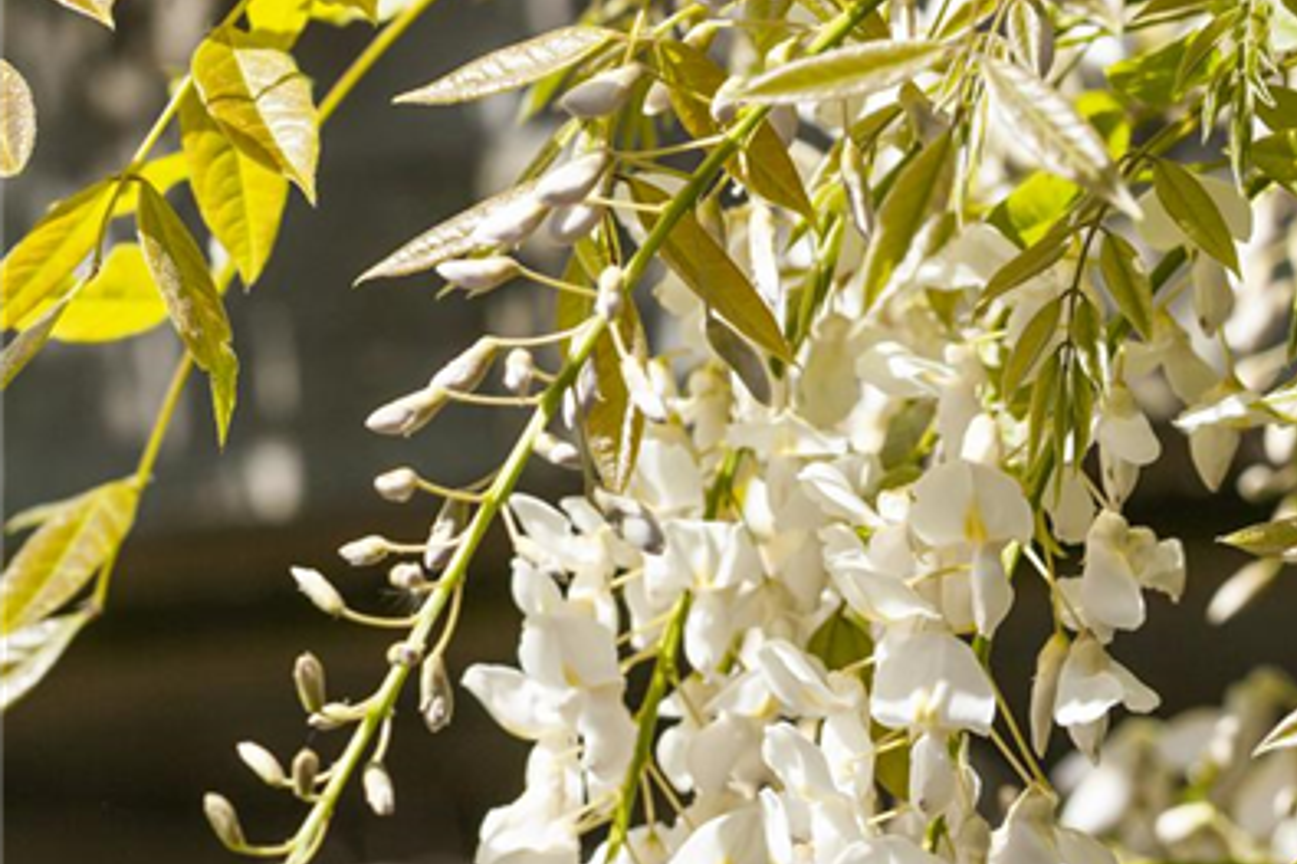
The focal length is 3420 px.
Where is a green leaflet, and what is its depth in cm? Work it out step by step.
Position in the image: (188, 300)
Opposite edges: (146, 185), (224, 438)
Apparent span = √((224 − 146)² + (438 − 185)²) = 265 px
Actual span ≈ 4.7 cm
Distance from the camera = focal length × actual span / apparent span = 3420 × 4.7 / 265 = 60.7 cm
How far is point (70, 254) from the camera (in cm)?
62.1
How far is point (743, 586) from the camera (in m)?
0.61
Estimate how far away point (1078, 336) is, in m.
0.60
